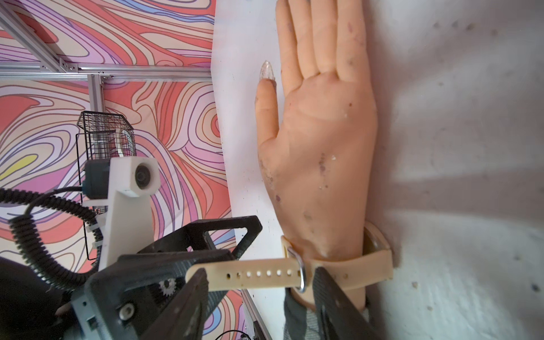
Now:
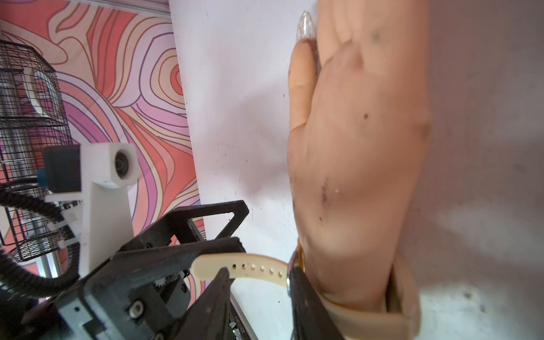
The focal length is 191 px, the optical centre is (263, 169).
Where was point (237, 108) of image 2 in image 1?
[253, 140]
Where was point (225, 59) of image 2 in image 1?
[245, 105]
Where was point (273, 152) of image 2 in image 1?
hidden
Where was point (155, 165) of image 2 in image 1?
[197, 196]
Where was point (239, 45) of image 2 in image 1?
[252, 95]
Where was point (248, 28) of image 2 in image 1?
[256, 83]
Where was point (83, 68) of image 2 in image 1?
[150, 124]
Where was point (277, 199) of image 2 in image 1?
hidden
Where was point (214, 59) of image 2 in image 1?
[238, 107]
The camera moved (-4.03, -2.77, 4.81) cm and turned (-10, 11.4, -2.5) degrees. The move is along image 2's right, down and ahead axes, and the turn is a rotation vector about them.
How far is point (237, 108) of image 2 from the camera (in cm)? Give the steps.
In image 1: (253, 140)
Lens distortion: small
With the camera's turn undone = (253, 140) rotated by (10, -11.4, 2.5) degrees = (215, 102)
Disparity in x = 215 − 237 = -22 px
Pixels from centre = 215 − 263 = -48 px
Depth = (focal length × move right − pixels from centre × move ahead) / disparity = (191 × (-4.03) − (-48) × 4.81) / (-22) = (-769.73 − (-230.88)) / (-22) = -538.85 / (-22) = 24.5 cm
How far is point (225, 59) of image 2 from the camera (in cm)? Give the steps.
In image 1: (245, 105)
Lens distortion: small, but non-square pixels can throw off triangulation
Estimated depth ≈ 25.5 cm
